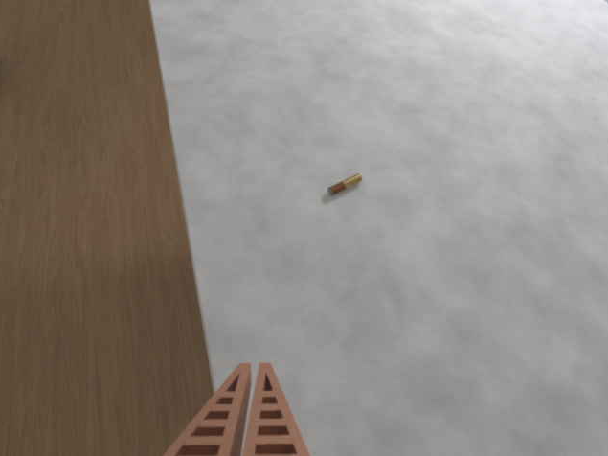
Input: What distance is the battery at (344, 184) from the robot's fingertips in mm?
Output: About 339 mm
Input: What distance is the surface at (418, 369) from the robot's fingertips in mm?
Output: About 267 mm
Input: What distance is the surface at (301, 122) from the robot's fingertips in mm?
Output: About 423 mm
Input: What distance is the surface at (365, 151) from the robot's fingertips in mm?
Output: About 405 mm
